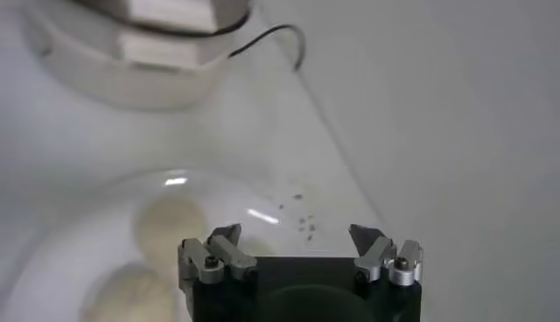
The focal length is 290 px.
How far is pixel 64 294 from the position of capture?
275mm

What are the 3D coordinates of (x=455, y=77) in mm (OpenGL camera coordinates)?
(247, 122, -409)

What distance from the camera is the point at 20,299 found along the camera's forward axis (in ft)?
0.869

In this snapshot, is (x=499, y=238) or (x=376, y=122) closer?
(x=499, y=238)

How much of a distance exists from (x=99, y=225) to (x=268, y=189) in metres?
0.208

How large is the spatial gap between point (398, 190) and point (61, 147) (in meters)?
0.505

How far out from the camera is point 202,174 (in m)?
0.383

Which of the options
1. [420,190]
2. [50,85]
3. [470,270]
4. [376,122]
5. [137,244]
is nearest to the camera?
[137,244]

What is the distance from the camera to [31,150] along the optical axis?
1.060 feet

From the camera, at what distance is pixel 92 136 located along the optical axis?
13.96 inches

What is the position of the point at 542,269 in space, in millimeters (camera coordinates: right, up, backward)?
(309, -127, -339)

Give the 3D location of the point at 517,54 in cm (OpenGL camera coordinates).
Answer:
(28.1, 12.9, -34.1)

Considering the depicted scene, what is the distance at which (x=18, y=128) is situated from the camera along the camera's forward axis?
328mm

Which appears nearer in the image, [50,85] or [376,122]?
[50,85]

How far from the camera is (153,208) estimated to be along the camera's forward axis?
0.341 meters

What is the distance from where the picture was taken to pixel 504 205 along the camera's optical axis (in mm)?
368

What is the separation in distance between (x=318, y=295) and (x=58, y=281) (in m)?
0.282

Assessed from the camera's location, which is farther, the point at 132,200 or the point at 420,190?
the point at 420,190

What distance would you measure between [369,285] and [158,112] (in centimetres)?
36.6

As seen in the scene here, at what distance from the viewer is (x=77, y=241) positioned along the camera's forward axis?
0.968ft

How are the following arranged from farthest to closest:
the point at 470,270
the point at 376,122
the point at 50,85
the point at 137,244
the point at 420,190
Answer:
the point at 376,122 > the point at 420,190 > the point at 470,270 > the point at 50,85 > the point at 137,244

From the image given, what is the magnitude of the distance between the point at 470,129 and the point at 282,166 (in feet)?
0.891

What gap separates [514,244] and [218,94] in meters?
0.462
